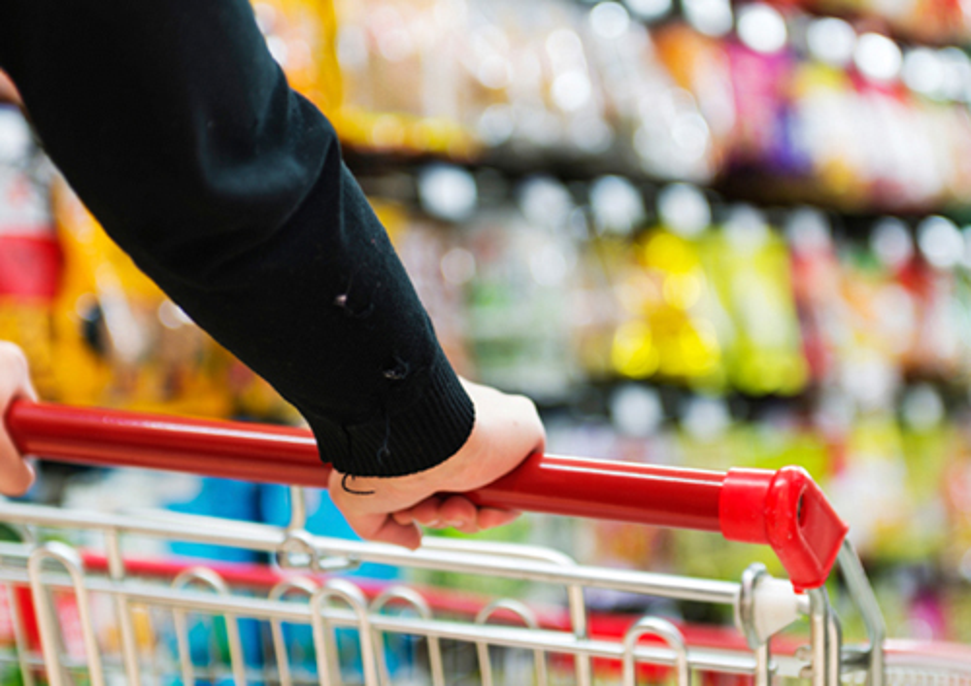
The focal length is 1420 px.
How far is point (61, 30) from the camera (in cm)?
67.5
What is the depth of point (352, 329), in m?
0.743
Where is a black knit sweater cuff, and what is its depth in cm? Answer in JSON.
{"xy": [404, 432], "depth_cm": 77.5}
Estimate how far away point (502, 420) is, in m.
0.810
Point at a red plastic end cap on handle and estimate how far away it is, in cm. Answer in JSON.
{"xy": [783, 519], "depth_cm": 74.5}
